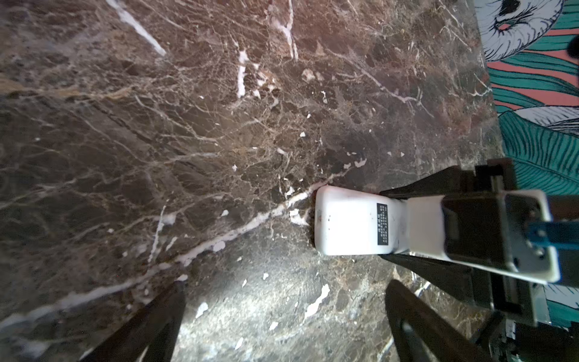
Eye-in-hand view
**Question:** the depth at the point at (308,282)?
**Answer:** 16.9 centimeters

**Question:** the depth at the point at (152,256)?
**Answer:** 11.8 centimeters

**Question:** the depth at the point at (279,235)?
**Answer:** 16.1 centimeters

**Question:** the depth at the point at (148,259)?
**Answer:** 11.7 centimeters

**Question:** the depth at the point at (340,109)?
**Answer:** 21.8 centimeters

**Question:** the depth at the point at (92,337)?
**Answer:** 10.1 centimeters

